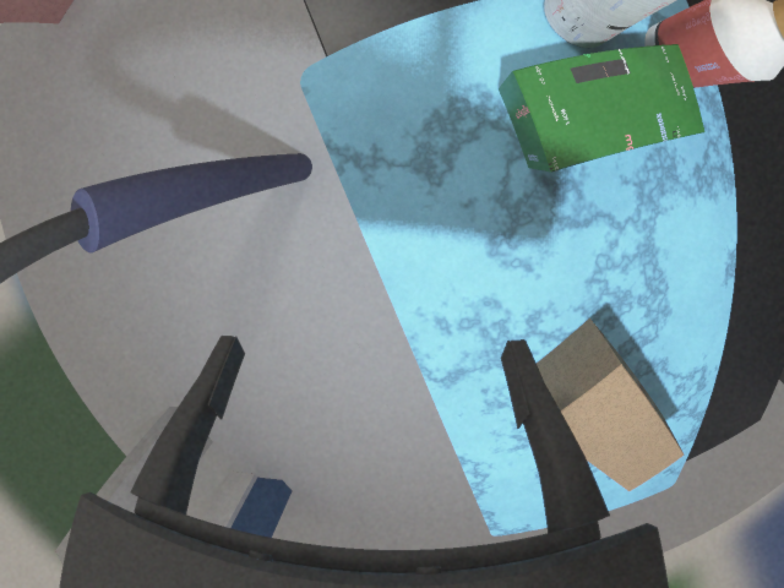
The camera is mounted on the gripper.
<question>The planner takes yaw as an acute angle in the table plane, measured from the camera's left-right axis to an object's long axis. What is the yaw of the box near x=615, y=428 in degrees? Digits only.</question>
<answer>38</answer>
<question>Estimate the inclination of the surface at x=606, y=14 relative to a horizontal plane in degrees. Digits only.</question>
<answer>90</answer>
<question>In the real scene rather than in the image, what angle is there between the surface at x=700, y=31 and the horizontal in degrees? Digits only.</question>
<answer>90</answer>
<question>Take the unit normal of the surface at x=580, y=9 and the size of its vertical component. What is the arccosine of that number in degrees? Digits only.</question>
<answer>90</answer>
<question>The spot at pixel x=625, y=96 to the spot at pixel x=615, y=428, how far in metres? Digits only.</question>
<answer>0.243</answer>
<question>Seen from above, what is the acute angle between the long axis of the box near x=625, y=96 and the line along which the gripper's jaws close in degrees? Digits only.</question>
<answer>23</answer>
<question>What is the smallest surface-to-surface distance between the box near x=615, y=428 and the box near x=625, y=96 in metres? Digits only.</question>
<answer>0.135</answer>
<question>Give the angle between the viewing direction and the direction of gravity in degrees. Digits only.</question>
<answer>27</answer>
